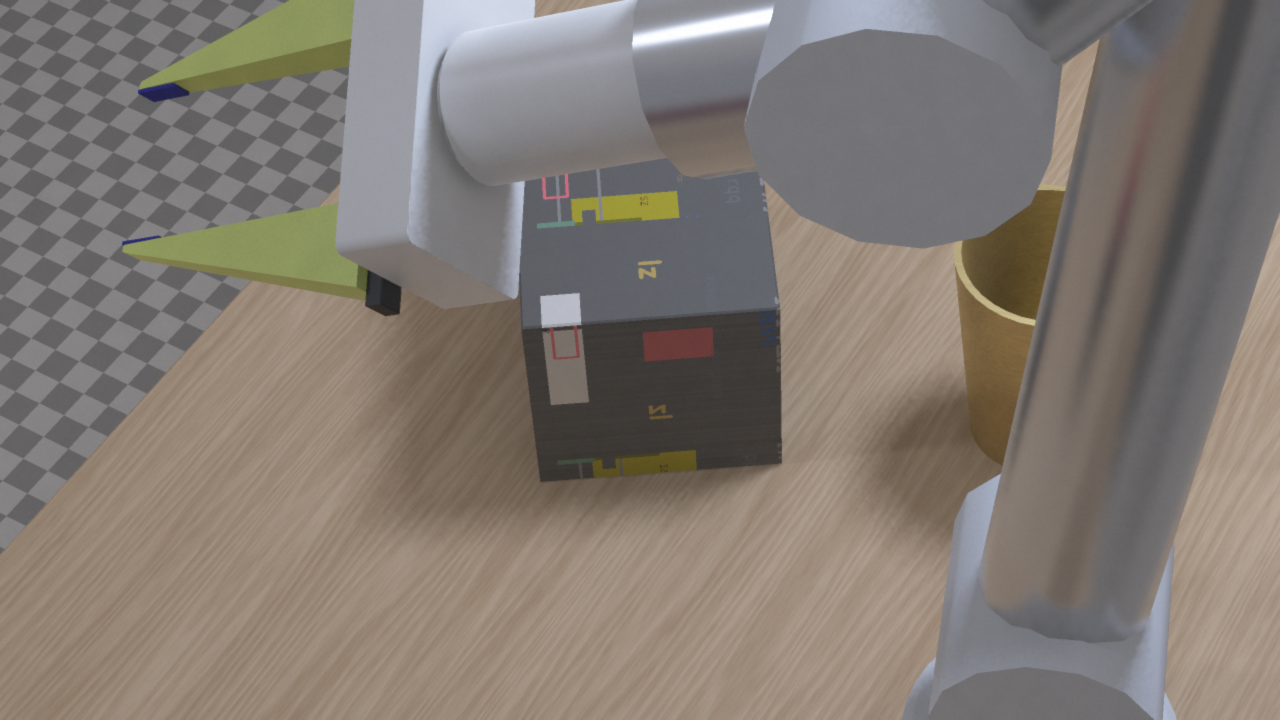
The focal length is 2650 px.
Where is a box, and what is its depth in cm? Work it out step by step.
Position in the image: (650, 322)
Opposite edges: (521, 326), (779, 306)
Apparent size = √((779 − 521)² + (326 − 306)²) = 259 px
True size ≈ 10.2 cm
Depth = focal length × true size / apparent size = 2650 × 10.2 / 259 = 104.4 cm
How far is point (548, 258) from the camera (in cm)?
106.3
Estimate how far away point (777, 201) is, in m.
1.215
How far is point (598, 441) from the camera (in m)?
1.097
